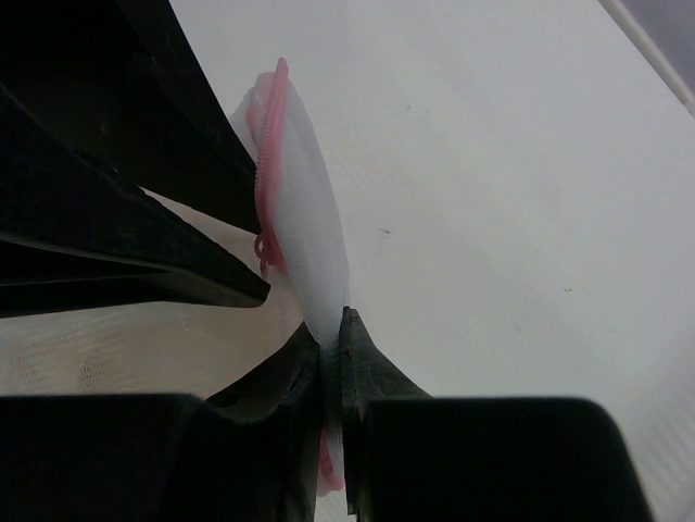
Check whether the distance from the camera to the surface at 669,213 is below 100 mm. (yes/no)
no

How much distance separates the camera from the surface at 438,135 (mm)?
It's roughly 325 mm from the lens.

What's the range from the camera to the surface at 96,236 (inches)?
Depth: 2.9 in.

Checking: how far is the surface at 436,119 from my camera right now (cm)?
Around 32.7 cm.

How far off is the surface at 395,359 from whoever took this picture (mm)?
Close to 292 mm.

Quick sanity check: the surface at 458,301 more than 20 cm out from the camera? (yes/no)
yes

